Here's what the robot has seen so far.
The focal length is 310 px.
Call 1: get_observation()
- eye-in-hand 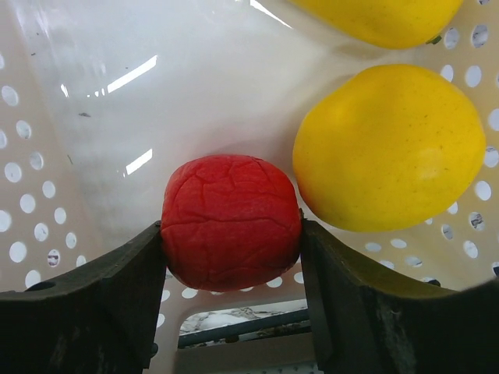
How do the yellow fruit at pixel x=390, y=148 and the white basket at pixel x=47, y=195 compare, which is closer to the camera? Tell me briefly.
The yellow fruit, I think.
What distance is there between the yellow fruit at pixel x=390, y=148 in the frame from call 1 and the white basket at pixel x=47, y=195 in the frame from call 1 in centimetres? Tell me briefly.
approx 15.4 centimetres
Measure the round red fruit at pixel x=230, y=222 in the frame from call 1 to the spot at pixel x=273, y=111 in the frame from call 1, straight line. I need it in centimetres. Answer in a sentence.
I get 7.1 centimetres.
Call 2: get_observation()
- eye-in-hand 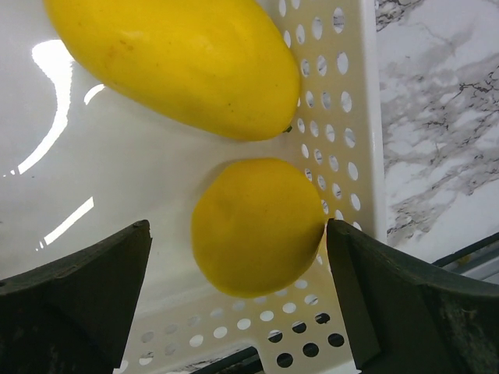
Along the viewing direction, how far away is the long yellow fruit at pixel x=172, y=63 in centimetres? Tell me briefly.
Maybe 11.7 centimetres.
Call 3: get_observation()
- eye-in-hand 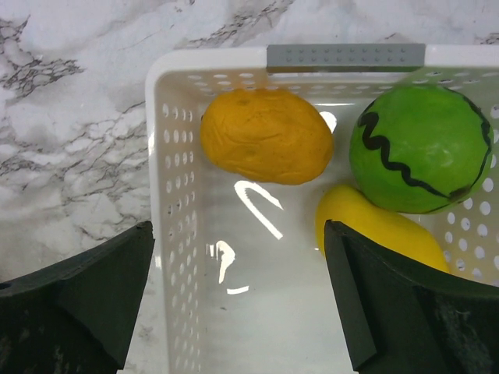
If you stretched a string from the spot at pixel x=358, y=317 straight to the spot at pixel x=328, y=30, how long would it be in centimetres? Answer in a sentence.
I get 20.8 centimetres.
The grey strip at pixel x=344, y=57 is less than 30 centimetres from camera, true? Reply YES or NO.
YES.
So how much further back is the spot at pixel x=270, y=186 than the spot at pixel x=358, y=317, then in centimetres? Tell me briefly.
14.4 centimetres farther.
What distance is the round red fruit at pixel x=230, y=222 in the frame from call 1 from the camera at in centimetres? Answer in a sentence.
It's 11.7 centimetres away.
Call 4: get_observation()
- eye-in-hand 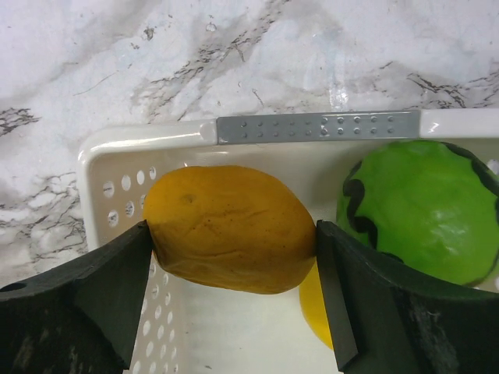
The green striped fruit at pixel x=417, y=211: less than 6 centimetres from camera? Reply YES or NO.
NO.
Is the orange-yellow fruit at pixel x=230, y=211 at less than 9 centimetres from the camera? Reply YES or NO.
NO.
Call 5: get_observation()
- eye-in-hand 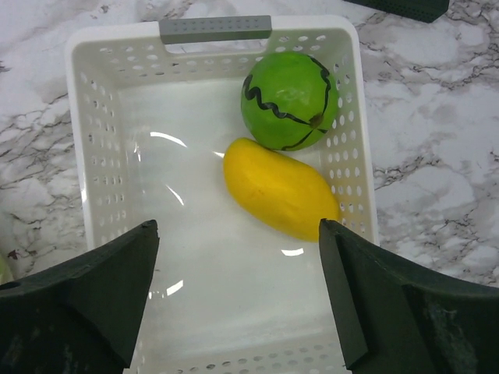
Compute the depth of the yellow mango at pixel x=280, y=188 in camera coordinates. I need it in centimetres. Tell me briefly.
Roughly 25.0 centimetres from the viewpoint.
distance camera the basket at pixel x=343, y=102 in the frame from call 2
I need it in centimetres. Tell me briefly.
Depth: 12.6 centimetres.
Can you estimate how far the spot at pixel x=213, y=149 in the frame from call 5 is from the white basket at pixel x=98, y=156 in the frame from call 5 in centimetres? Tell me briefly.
Approximately 10.5 centimetres.
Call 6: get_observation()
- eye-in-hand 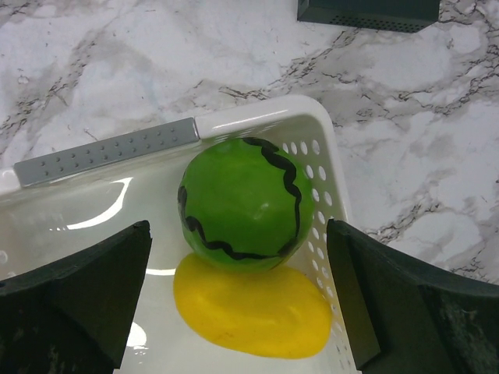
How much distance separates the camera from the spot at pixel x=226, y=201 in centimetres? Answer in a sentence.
I'd estimate 15.1 centimetres.
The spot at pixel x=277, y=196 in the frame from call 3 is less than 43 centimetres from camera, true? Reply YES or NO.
YES.
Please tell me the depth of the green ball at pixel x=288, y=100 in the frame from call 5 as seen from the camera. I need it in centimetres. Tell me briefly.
Maybe 22.3 centimetres.
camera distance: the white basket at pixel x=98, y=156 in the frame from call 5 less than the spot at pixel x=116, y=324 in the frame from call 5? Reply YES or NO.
NO.
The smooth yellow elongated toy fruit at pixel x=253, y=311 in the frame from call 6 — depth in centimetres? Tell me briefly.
Roughly 18.8 centimetres.
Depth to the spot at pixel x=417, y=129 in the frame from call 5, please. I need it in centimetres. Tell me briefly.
Close to 32.4 centimetres.
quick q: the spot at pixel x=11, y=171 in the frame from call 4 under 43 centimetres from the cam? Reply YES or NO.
YES.
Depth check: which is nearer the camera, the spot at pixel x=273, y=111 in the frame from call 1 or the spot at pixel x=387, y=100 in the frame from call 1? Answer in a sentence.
Pretty sure it's the spot at pixel x=387, y=100 in the frame from call 1.
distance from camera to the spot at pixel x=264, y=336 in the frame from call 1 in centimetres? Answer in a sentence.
The depth is 22.2 centimetres.
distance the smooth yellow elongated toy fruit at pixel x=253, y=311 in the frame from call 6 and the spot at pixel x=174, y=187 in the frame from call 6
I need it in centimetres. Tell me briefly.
Approximately 10.2 centimetres.
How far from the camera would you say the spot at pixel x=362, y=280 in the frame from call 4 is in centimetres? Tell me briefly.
Depth: 8.5 centimetres.
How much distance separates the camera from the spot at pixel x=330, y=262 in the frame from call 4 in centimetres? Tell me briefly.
12.0 centimetres from the camera.
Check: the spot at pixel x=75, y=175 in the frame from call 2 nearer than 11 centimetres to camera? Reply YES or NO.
NO.
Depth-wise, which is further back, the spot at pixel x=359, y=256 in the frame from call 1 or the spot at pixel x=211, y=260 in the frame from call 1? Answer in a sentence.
I think the spot at pixel x=211, y=260 in the frame from call 1.
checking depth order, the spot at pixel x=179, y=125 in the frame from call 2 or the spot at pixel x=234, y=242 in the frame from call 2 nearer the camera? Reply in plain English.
The spot at pixel x=234, y=242 in the frame from call 2, by the look of it.
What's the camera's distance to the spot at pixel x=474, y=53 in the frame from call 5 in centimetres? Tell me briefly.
Close to 33.0 centimetres.
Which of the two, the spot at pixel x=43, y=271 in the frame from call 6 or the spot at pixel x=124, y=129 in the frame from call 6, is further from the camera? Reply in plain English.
Farther: the spot at pixel x=124, y=129 in the frame from call 6
